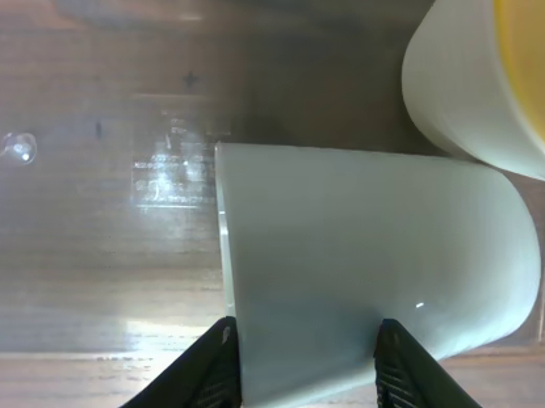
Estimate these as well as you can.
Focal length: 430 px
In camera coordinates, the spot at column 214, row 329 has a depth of 0.09 m.
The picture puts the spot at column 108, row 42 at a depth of 0.16 m.
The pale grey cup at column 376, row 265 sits 0.10 m from the camera.
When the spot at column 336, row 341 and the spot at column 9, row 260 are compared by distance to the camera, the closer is the spot at column 336, row 341.
